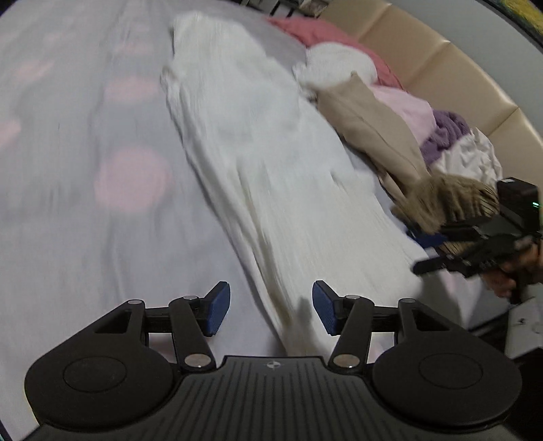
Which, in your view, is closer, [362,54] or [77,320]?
[77,320]

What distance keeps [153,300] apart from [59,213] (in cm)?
9.6

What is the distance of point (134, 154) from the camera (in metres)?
0.191

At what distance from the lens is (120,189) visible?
169 millimetres

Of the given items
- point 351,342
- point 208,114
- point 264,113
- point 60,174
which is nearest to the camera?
point 351,342

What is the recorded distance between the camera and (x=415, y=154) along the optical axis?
43.3 cm

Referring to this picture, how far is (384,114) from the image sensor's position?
45.2 centimetres

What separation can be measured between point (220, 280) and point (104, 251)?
0.281 feet

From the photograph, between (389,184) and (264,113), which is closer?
(264,113)

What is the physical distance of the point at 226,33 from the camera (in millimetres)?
400

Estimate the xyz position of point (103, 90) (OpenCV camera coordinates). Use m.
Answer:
(-0.195, -0.154, 0.214)

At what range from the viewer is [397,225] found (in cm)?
38.0

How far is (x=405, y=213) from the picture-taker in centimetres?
39.8

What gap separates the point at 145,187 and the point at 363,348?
186 millimetres

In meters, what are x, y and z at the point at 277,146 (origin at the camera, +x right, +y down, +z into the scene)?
(0.011, -0.094, 0.303)

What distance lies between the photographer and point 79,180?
0.501ft

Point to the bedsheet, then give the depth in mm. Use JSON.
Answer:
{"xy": [84, 203], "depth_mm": 148}

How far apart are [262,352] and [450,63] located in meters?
1.262
